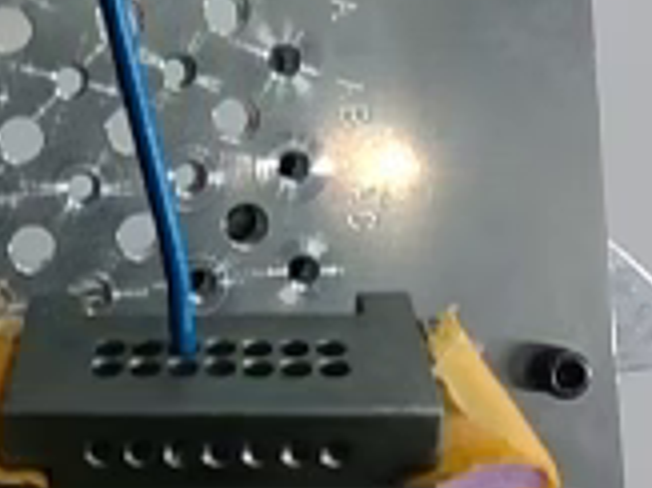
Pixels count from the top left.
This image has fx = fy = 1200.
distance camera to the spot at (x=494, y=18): 0.235 m
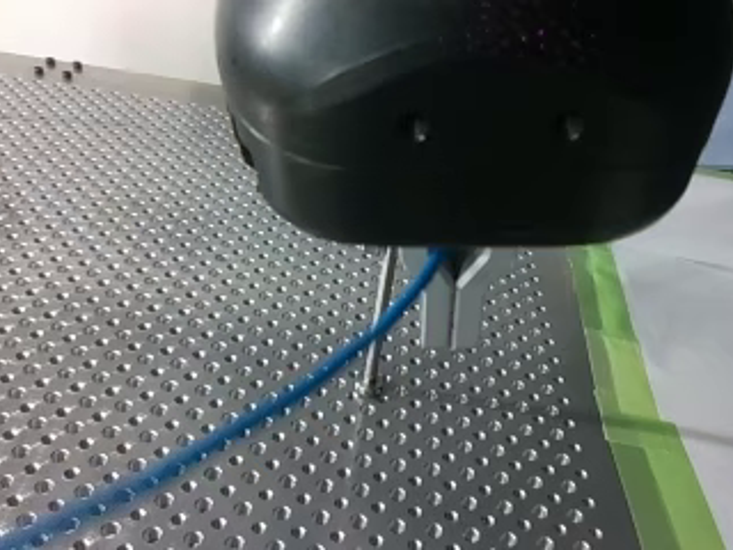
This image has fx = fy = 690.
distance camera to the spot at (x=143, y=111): 0.734 m
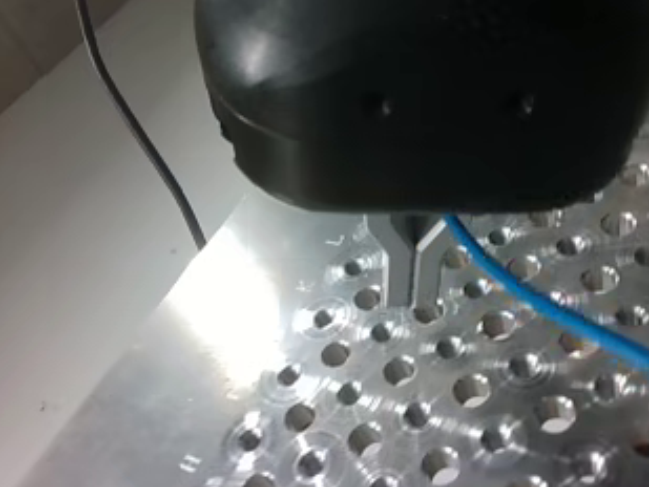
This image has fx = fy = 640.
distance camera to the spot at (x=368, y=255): 0.199 m
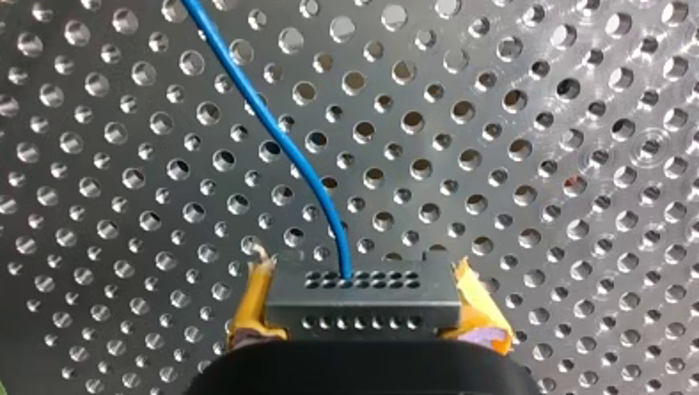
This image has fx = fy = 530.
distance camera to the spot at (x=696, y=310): 0.243 m
